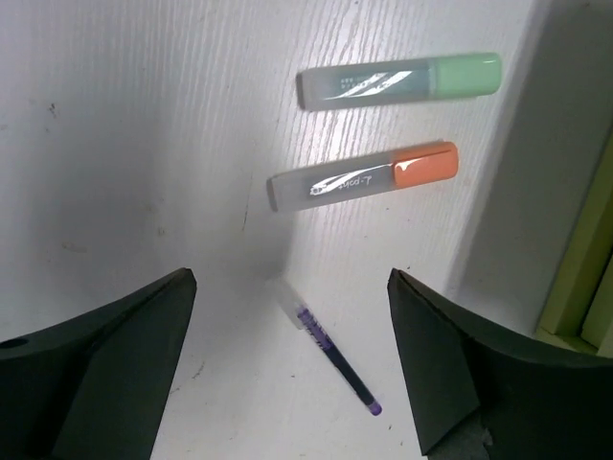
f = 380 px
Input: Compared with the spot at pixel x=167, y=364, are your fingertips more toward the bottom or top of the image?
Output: top
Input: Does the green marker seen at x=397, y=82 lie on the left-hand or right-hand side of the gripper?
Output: right
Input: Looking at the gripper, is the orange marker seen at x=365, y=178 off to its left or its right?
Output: right
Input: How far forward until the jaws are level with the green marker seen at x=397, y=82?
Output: 12.0 cm
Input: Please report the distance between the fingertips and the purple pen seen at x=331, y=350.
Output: 13.8 cm
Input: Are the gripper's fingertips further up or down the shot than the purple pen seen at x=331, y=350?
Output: up
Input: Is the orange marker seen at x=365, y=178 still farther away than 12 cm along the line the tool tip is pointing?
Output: no
